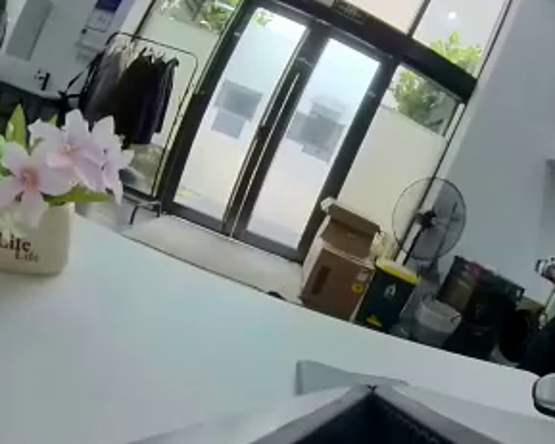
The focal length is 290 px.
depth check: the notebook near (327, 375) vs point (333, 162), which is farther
point (333, 162)
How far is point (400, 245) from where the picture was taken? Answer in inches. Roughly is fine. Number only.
118
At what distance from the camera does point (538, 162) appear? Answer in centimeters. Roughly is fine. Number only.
240
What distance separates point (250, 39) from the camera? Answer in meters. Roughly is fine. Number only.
2.85
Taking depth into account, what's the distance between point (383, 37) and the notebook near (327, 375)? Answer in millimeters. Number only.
3295
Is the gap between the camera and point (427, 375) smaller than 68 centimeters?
Yes.
